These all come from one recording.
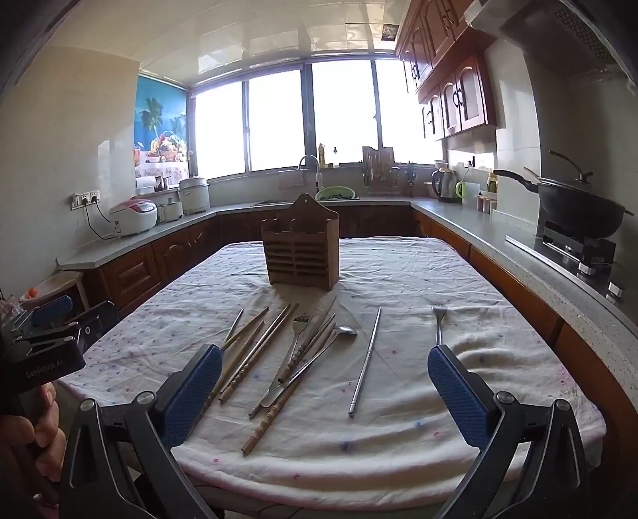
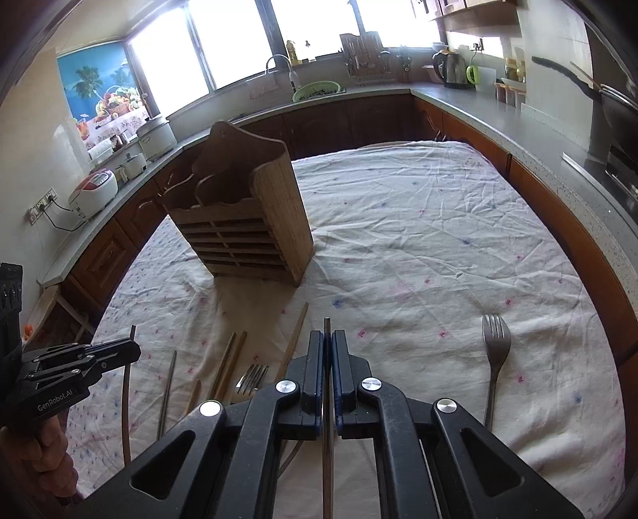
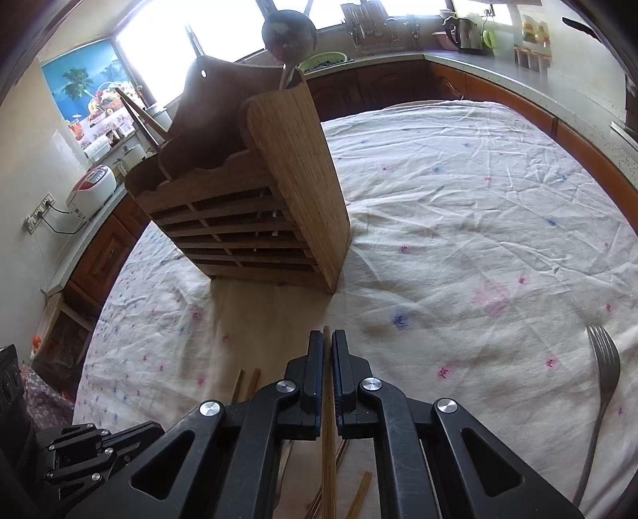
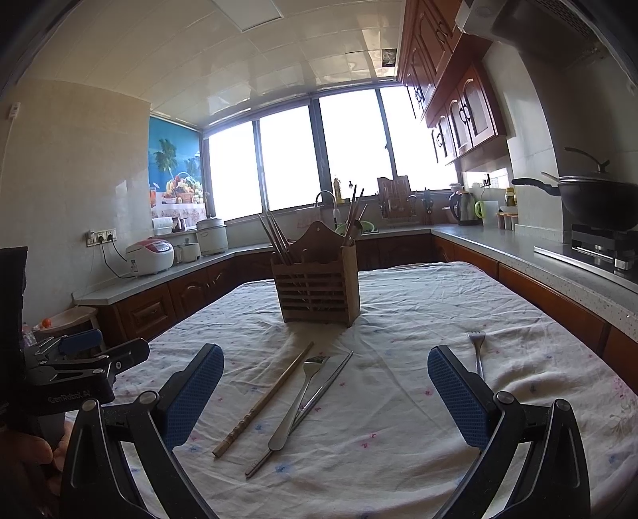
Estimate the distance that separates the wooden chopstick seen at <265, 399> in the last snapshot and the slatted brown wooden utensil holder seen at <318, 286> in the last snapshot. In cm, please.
About 22.7 centimetres
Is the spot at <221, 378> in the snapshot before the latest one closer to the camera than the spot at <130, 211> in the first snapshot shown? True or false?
True
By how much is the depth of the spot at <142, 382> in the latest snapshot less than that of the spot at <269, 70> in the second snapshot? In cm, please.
103.2 centimetres
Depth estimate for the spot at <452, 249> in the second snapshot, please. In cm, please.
About 26.0 centimetres
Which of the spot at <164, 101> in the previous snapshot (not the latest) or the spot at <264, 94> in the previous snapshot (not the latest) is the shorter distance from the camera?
The spot at <264, 94> in the previous snapshot (not the latest)
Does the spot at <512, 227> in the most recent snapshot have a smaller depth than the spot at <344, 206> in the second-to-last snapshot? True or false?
False
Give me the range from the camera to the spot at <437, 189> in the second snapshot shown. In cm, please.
About 34.8 centimetres
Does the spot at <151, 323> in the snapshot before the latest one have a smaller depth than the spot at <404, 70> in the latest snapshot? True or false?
True
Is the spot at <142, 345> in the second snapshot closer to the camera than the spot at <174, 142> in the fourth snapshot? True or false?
True
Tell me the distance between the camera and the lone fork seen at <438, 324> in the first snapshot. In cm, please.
About 34.3 centimetres
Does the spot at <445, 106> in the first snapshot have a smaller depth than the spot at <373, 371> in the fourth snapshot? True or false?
False
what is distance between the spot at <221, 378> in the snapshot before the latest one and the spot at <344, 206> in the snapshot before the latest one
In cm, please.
About 16.2 centimetres
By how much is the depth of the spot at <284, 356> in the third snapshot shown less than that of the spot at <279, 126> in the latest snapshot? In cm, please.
207.3 centimetres
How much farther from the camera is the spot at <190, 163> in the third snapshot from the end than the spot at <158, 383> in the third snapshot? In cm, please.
116.6 centimetres
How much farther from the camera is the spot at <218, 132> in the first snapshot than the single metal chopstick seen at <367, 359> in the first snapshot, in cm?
About 187.6 centimetres
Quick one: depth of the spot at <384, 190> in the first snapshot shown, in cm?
About 188.8 centimetres
